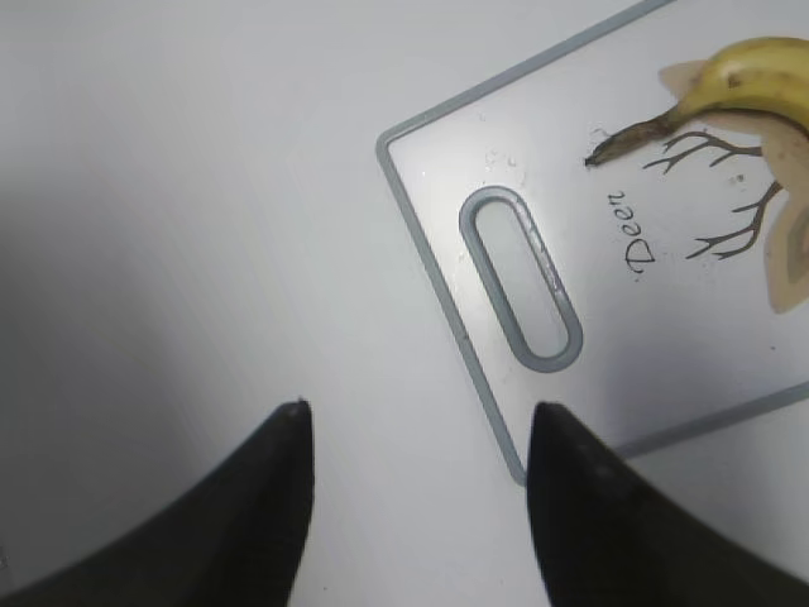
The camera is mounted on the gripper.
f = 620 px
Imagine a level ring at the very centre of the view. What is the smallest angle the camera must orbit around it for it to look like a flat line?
76°.
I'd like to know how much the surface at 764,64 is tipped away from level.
18°.
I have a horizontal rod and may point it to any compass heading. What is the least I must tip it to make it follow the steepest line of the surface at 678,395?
1°.
